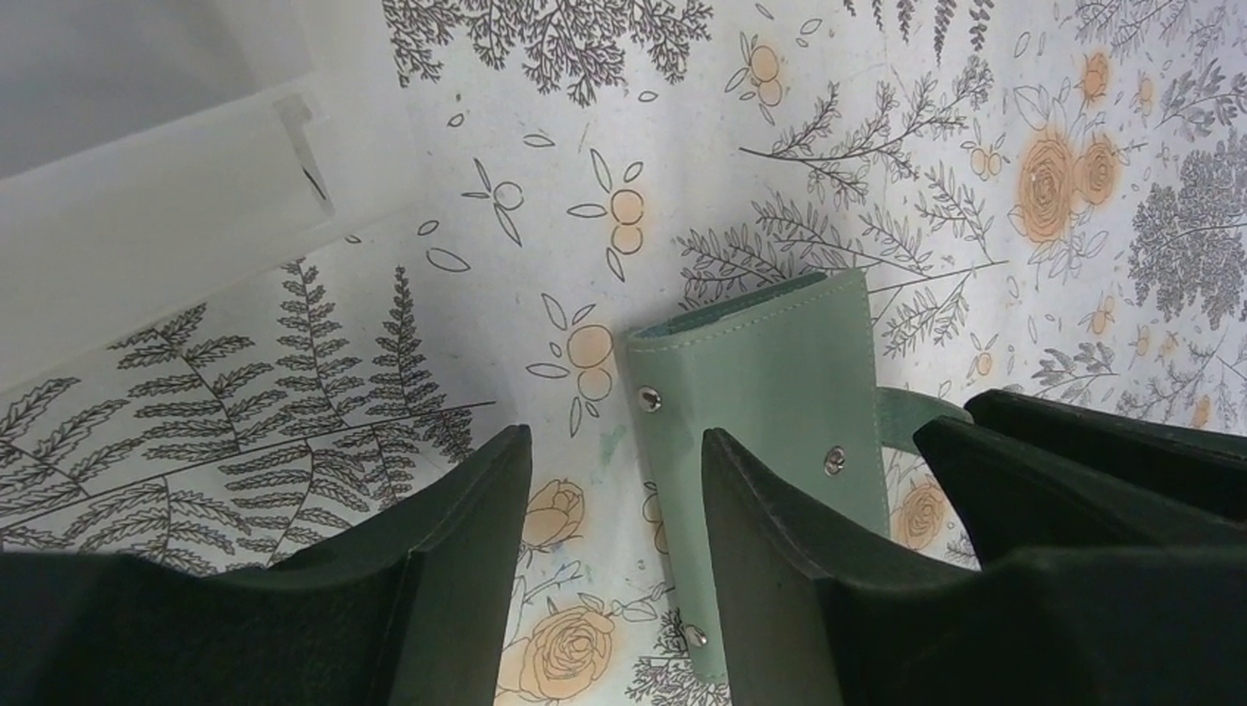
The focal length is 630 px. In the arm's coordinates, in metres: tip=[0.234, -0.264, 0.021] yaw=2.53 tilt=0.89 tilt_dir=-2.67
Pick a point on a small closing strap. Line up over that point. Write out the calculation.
Small closing strap: at (906, 408)
Where the gripper would land: (586, 426)
Gap right in the picture ≈ 0.100 m
Gap up in the picture ≈ -0.002 m
Picture right, in the arm's axes = (cos(yaw), sin(yaw)) = (cos(2.53), sin(2.53)) = (-0.819, 0.574)
Picture up, in the arm's axes = (-sin(yaw), cos(yaw)) = (-0.574, -0.819)
Move = gap right * picture right + gap up * picture up = 0.100 * (-0.819, 0.574) + (-0.002) * (-0.574, -0.819) = (-0.081, 0.059) m
New position = tip + move = (0.234, -0.264) + (-0.081, 0.059) = (0.153, -0.205) m
Length of the move = sqrt((-0.081)^2 + 0.059^2) = 0.100 m
Lined up before the move (within 0.02 m)? 0.100 >= 0.02, so no
